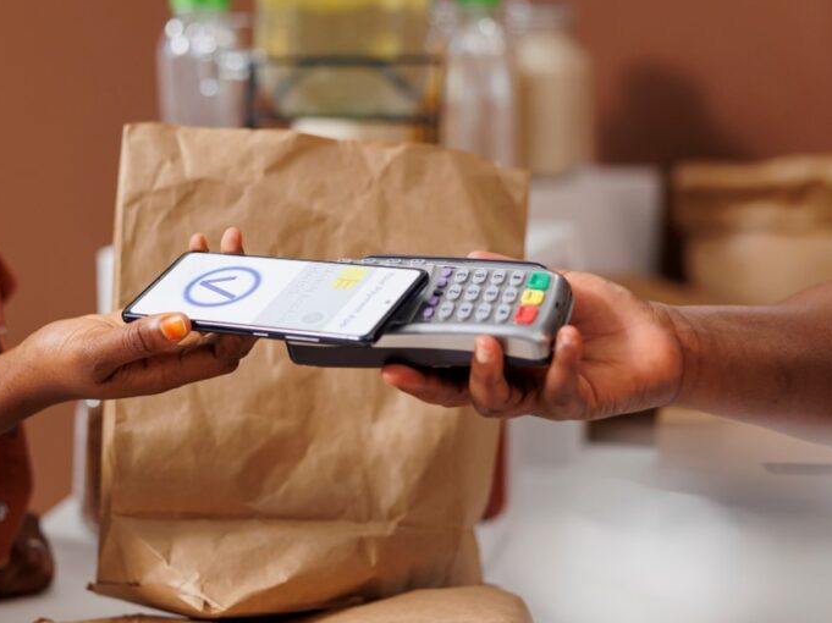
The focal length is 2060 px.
Input: Whats the length of the smartphone
Use centimetres. Round it. Number only.
Output: 15
Input: Please work out how wide the paper grocery bag at (276,422) is. Use centimetres. Round it. Number only.
Output: 29
